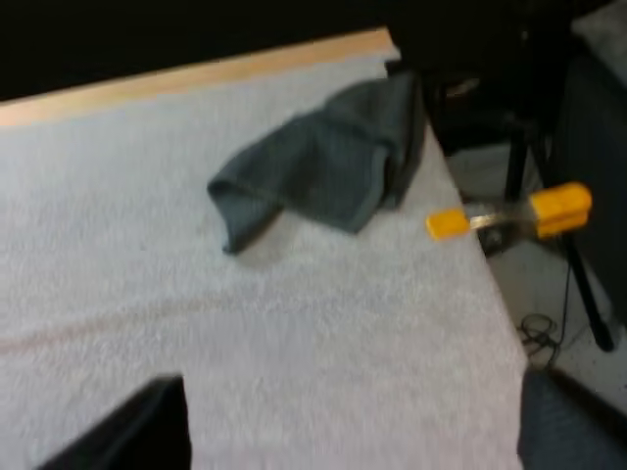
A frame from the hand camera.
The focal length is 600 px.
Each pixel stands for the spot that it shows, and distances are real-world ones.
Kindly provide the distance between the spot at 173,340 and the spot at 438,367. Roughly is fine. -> 0.19m
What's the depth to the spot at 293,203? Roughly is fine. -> 0.49m
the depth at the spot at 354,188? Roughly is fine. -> 0.49m
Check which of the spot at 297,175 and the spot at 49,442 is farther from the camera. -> The spot at 297,175
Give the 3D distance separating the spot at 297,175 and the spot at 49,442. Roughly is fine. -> 0.27m
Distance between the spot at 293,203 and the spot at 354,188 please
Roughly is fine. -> 0.05m
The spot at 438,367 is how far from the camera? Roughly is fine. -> 0.39m
